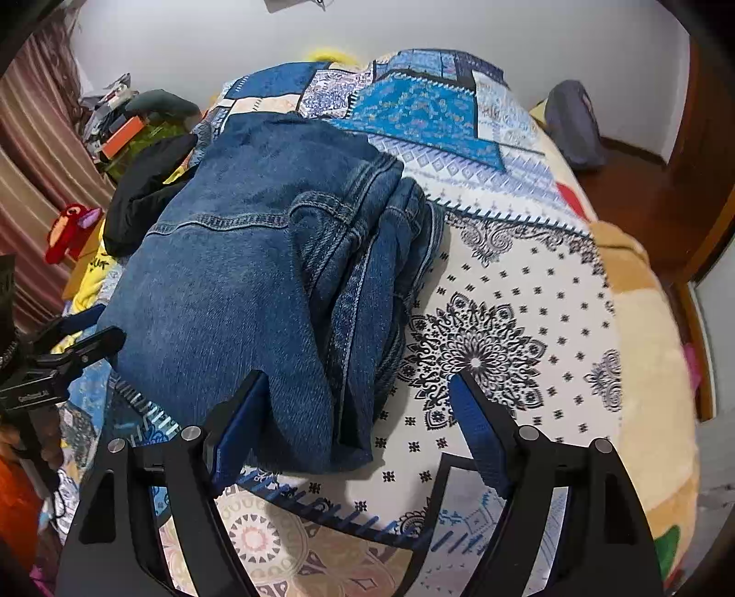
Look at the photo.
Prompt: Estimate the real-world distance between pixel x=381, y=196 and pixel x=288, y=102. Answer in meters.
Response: Roughly 0.519 meters.

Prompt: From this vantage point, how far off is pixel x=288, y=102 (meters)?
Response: Roughly 0.495 meters.

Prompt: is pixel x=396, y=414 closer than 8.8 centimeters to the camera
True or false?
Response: False.

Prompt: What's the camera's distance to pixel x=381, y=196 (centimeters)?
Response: Roughly 17.8 centimeters.

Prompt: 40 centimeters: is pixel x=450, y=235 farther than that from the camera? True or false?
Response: False.

